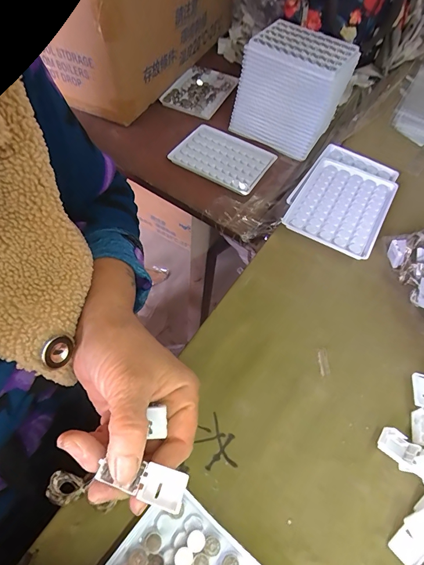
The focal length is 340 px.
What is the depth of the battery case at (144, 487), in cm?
19.3
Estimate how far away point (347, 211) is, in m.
0.378
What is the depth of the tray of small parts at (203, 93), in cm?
56.7
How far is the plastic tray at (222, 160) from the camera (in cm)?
48.4
